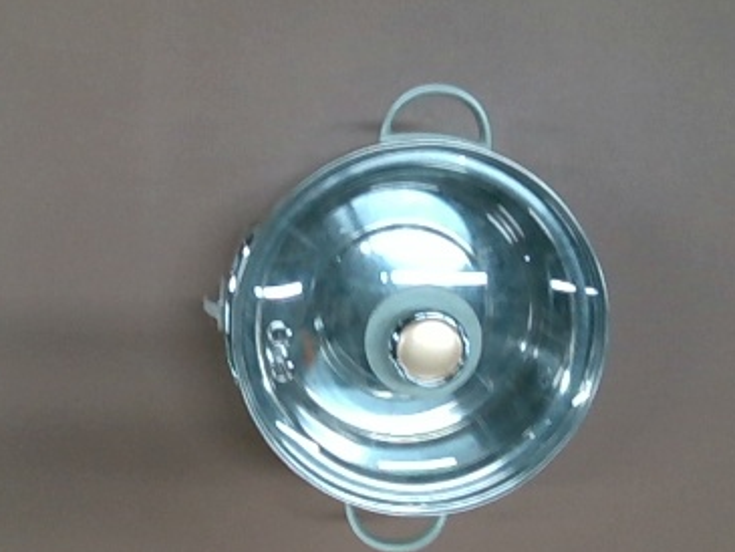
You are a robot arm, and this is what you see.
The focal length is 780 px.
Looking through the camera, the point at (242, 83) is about 23.7 in away.
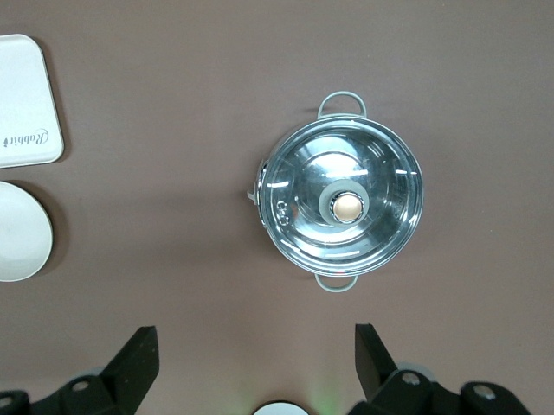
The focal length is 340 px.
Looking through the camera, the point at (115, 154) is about 24.3 in away.
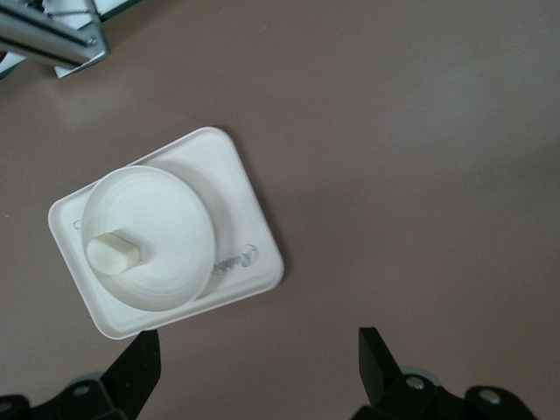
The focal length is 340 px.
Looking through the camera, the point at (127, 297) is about 19.1 in away.
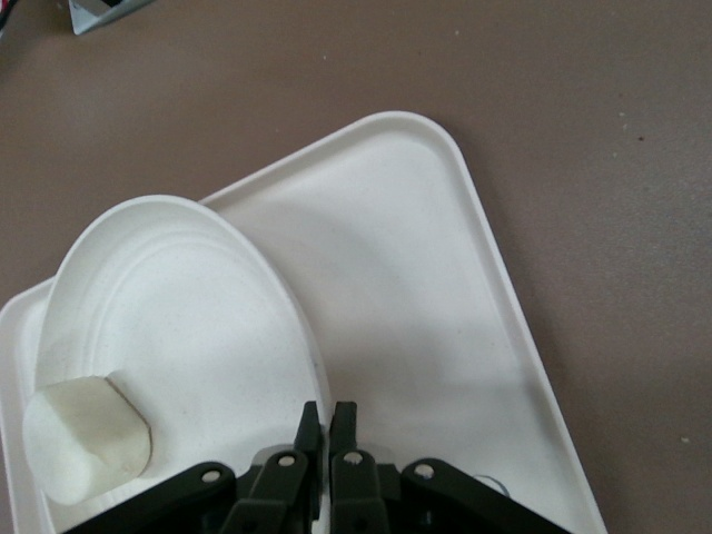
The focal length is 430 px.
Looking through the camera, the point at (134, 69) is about 10.2 in away.
